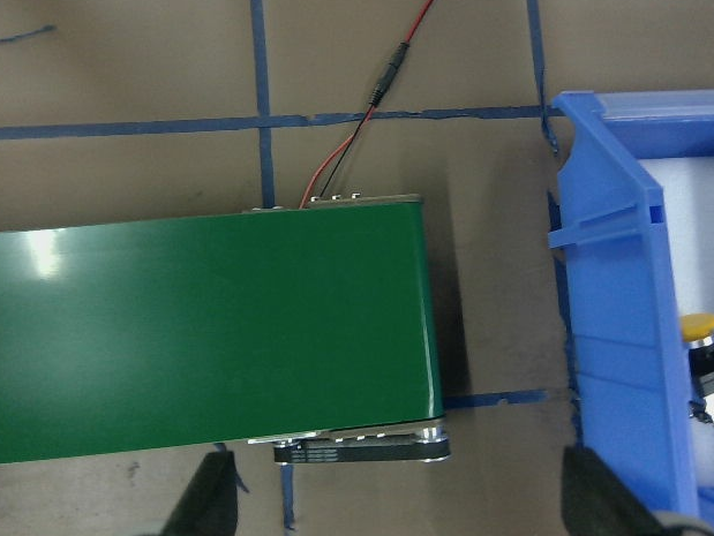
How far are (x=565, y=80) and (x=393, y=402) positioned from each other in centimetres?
31.3

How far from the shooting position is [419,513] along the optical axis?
429mm

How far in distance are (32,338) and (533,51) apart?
1.462ft

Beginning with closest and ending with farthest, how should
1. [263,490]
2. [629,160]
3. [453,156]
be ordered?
[629,160] → [263,490] → [453,156]

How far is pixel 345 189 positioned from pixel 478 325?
156 millimetres

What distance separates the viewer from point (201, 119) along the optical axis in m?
0.437

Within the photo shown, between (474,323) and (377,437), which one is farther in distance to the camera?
(474,323)

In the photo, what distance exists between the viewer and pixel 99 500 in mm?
412

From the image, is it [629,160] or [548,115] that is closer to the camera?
[629,160]

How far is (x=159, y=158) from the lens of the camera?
432 millimetres

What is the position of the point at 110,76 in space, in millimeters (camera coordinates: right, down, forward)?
(-200, -155, 433)

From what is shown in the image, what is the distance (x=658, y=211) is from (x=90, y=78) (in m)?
0.426

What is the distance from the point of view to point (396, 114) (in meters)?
0.449

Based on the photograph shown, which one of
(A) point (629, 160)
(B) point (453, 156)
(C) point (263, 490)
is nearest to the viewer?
(A) point (629, 160)

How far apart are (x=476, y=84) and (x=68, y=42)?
337 millimetres

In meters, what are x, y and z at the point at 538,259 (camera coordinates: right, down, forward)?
(0.152, -0.007, 0.450)

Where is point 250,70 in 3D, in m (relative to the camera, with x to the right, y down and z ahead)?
(-0.087, -0.162, 0.442)

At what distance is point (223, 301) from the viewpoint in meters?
0.359

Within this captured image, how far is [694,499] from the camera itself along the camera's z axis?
1.011 ft

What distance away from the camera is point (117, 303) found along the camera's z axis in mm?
354

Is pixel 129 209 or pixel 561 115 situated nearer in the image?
pixel 129 209

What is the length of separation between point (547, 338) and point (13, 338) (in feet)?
1.294

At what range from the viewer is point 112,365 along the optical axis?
35.1 cm
